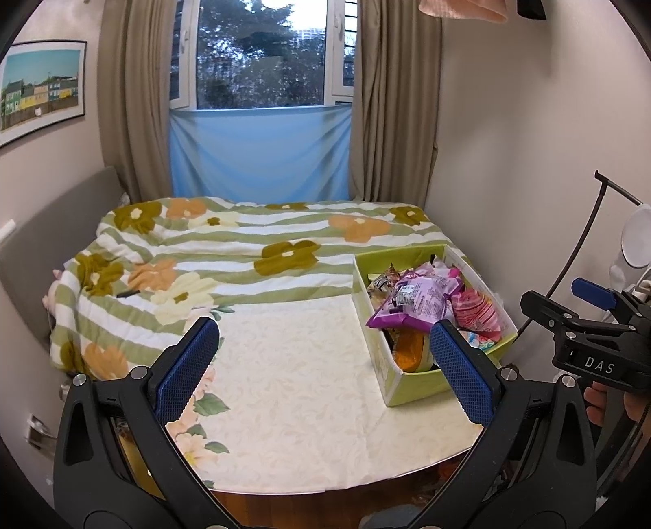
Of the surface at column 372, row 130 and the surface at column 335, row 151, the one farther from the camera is the surface at column 335, row 151.
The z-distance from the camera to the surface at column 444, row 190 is 1.41 metres.
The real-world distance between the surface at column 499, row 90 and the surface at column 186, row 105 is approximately 1.81 metres.
